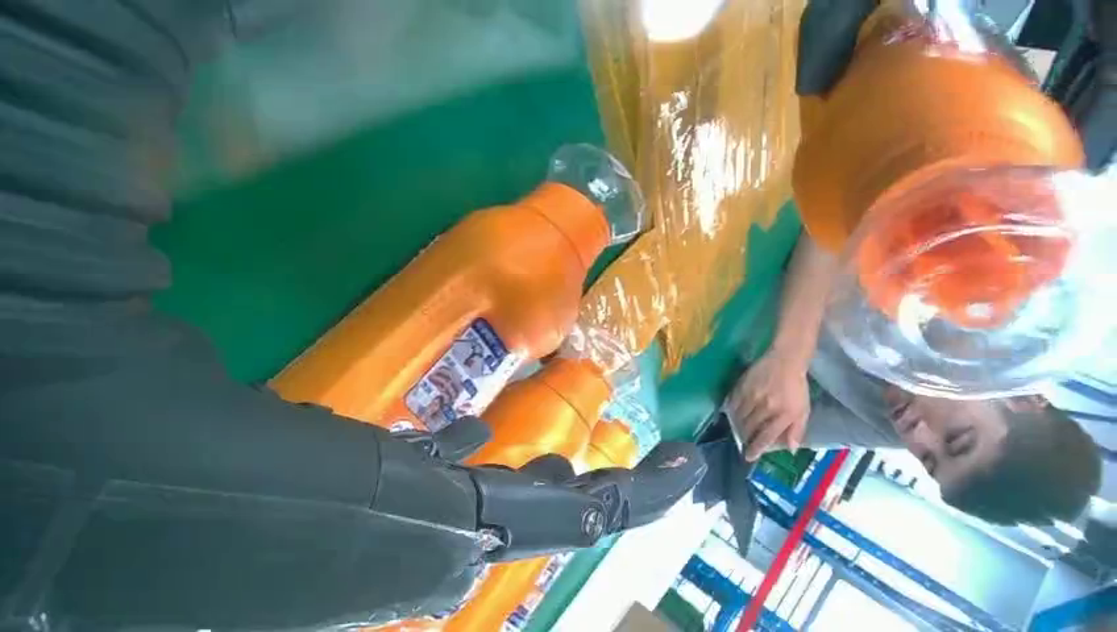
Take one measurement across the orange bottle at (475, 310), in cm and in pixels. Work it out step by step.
Real size ≈ 6.4 cm
Opposite edges: (425, 250), (520, 364)
Apparent size = √((520 - 425)² + (364 - 250)²) = 148 px
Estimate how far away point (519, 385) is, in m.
0.358
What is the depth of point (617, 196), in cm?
28.4
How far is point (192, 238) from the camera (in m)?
0.201
